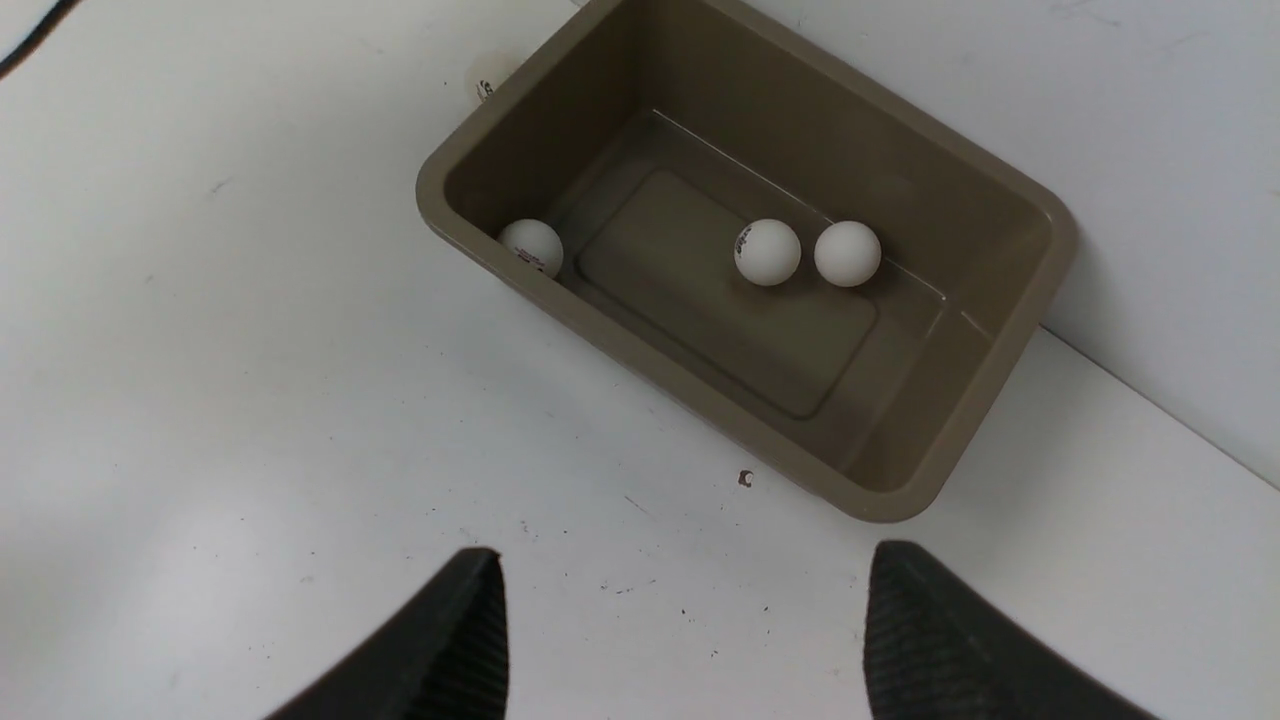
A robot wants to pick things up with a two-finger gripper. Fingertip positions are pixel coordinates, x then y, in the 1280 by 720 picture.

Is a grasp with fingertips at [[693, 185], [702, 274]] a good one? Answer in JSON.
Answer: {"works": false, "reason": "misses"}

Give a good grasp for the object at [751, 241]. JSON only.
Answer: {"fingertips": [[718, 247], [806, 285]]}

